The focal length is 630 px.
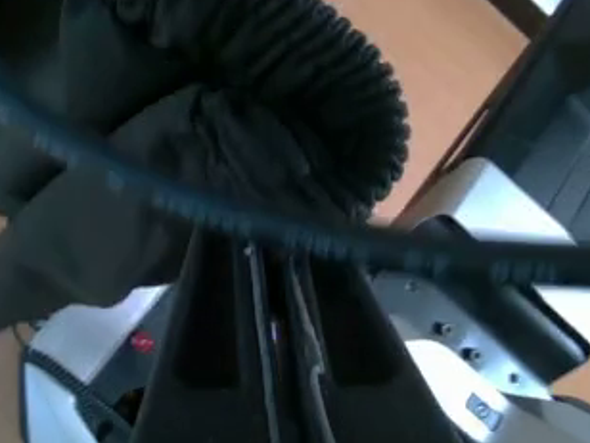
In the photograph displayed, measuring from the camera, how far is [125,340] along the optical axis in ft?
3.00

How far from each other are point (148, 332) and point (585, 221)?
2.164 ft

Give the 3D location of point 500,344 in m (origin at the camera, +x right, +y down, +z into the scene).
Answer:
(0.134, 0.081, 0.433)

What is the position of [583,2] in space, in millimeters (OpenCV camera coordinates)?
(203, -156, 475)

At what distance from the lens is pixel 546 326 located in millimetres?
419

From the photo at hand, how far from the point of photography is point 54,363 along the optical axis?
856 millimetres

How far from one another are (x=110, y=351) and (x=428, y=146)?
3.051 ft

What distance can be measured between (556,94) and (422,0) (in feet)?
4.04

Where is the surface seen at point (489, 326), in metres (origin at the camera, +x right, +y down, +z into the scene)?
(0.126, 0.069, 0.430)

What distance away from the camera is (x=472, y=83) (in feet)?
5.27

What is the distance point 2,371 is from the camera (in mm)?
1067

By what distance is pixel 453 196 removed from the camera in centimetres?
40.3

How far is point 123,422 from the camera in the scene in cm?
88.3

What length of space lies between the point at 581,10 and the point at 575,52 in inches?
1.46

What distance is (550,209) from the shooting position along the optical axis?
0.43m

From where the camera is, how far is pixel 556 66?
45.3 centimetres
